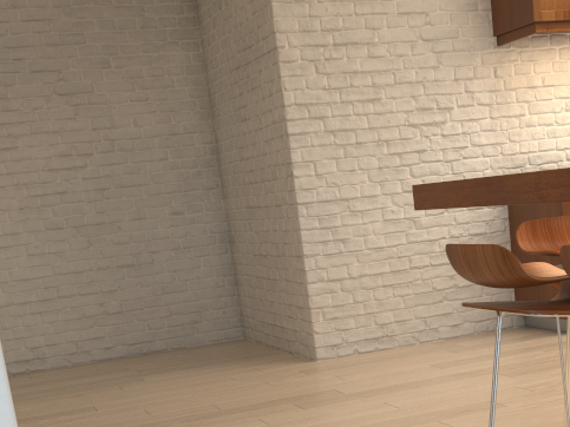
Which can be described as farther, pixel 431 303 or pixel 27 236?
pixel 27 236

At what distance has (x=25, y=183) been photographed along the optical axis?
22.9ft

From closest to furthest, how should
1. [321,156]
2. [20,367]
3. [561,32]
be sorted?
[321,156] → [561,32] → [20,367]

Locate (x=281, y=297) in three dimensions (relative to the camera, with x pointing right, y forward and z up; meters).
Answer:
(-0.03, 6.41, -0.51)

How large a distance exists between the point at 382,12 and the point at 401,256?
1335mm

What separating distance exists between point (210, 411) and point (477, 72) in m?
2.69

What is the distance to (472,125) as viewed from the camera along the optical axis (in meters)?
6.24

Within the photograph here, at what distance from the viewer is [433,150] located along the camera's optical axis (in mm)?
6159

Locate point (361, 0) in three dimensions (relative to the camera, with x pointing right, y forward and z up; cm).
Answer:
(44, 604, 114)

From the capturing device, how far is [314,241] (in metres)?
5.93

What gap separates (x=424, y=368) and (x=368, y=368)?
0.34 m

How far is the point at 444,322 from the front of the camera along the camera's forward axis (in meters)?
6.16

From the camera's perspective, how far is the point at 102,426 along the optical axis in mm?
4763

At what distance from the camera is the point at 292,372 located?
565cm

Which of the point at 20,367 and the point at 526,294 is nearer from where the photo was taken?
the point at 526,294

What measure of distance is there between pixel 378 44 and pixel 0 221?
2.67 metres

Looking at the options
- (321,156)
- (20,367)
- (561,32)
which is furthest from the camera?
(20,367)

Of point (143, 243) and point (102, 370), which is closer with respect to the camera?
point (102, 370)

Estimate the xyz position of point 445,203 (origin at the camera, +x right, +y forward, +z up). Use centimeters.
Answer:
(44, 287, 3)

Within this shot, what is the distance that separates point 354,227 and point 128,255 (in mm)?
1865

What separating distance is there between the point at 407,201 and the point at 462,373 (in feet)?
4.64

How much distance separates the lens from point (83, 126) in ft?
23.3

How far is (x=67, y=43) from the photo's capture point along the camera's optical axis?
23.3 ft
